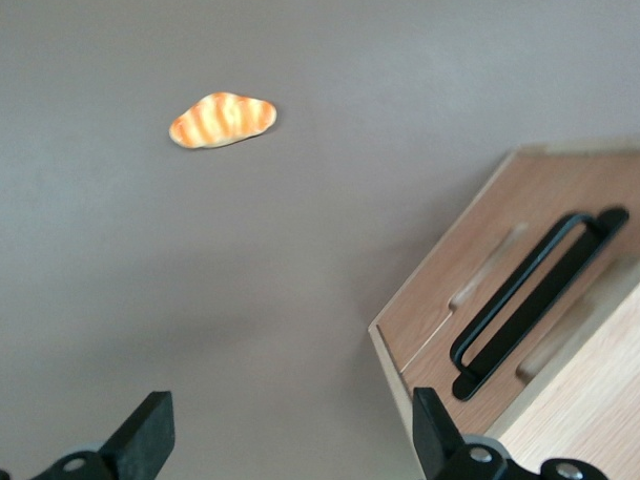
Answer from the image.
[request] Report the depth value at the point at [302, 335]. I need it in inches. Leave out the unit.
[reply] 23.8
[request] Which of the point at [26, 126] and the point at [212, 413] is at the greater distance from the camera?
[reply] point at [212, 413]
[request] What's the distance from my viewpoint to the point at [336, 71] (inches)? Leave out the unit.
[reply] 21.3
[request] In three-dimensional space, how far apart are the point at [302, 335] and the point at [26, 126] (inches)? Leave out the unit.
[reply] 18.5
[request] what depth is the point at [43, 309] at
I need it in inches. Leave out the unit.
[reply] 23.0
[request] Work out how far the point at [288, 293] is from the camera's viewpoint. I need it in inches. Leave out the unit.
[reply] 23.3
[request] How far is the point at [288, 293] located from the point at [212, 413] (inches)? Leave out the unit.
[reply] 8.9
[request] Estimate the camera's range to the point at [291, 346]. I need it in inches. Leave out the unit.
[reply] 23.9
